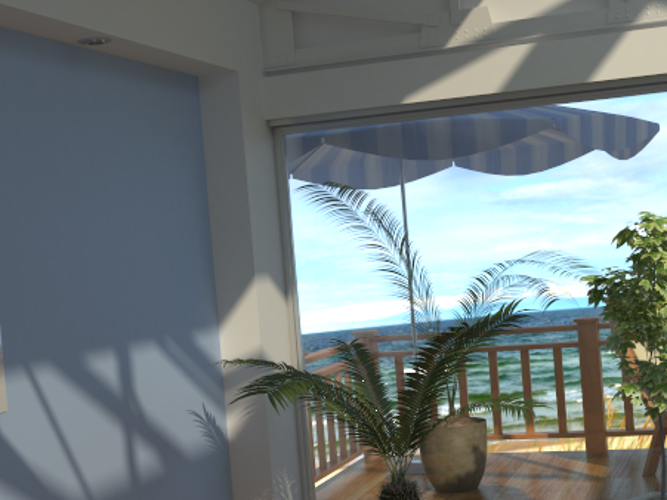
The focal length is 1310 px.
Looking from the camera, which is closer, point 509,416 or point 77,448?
point 77,448

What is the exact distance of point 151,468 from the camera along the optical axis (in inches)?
208

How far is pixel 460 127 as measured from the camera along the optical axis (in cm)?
614

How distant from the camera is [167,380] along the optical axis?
5498 mm

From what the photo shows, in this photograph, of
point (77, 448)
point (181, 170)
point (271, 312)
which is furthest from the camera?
point (271, 312)

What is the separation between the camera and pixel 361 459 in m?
6.32

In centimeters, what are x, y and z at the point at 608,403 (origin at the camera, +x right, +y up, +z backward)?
(125, -70, -597)

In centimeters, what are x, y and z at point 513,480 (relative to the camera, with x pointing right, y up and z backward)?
(84, -107, -610)

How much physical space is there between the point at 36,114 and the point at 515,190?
2.38m

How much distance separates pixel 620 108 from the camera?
5924mm

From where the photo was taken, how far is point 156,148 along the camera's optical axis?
18.3 feet

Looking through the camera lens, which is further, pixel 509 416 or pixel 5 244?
pixel 509 416

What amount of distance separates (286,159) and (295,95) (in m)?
0.33

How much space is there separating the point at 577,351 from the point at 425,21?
167 cm

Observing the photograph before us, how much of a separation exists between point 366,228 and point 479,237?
0.55 meters

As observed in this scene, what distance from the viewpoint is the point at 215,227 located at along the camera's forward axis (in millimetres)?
6068

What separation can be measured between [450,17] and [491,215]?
0.93 metres

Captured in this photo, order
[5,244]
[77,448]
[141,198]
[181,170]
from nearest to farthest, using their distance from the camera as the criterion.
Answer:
1. [5,244]
2. [77,448]
3. [141,198]
4. [181,170]

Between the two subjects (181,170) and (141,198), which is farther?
(181,170)

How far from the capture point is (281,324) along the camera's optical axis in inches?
248

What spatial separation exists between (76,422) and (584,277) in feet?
7.02

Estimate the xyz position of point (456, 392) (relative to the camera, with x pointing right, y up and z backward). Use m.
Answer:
(0.58, -0.67, -6.18)

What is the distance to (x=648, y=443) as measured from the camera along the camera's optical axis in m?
5.92
